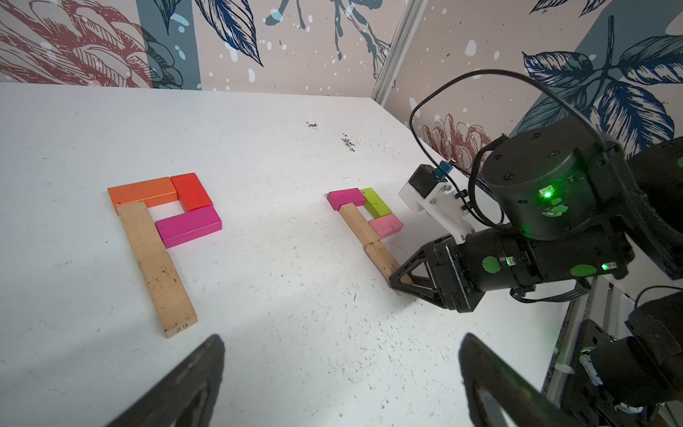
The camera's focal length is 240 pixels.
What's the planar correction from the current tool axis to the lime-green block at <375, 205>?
Right 2.4 inches, down 3.6 inches.
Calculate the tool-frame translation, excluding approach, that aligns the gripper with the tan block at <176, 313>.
Left 5.7 inches, down 3.3 inches.
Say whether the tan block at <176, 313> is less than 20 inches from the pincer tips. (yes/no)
Yes.
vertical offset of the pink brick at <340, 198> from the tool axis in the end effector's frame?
Down 2.9 inches.
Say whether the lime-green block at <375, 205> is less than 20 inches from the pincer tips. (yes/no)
Yes.
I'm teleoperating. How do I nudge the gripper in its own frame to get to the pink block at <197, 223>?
Left 6.4 inches, down 2.0 inches, forward 7.0 inches.
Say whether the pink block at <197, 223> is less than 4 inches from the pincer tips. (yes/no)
No.
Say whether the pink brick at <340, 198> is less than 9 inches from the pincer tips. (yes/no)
No.
